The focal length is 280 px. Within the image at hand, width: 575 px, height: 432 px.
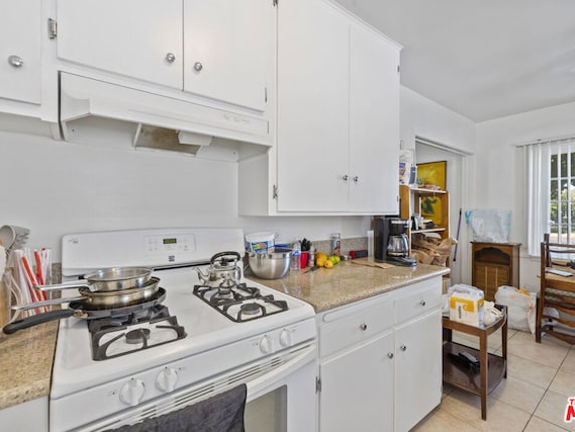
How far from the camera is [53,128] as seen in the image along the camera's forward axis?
3.40 feet

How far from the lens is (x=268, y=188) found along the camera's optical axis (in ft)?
4.74

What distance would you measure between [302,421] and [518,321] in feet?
10.4

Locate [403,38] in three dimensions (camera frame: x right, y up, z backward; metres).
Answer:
(0.84, 1.27, -2.03)

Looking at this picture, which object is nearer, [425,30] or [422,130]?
[425,30]

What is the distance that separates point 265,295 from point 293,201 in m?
0.53

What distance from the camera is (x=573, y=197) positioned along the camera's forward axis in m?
3.20

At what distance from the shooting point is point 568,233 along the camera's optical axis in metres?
3.24

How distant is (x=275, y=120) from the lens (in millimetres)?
1437

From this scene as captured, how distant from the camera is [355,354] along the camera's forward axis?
1.27 metres

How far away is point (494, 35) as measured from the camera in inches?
77.6

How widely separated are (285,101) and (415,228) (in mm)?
1841

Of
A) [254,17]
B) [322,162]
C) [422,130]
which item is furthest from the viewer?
[422,130]

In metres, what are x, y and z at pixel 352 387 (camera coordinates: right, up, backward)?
(0.29, -0.77, -1.26)

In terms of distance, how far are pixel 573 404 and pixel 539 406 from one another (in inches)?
9.6

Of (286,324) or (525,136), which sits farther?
(525,136)

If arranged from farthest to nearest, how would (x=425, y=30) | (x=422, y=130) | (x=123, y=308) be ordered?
(x=422, y=130) → (x=425, y=30) → (x=123, y=308)

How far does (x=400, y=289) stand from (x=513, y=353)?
6.62 feet

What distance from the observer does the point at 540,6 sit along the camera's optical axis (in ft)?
5.53

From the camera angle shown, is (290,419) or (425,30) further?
(425,30)

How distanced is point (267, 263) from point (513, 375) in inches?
89.4

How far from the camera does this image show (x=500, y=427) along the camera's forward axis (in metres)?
1.69

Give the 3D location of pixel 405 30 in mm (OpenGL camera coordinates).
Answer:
(815, 1273, -1935)
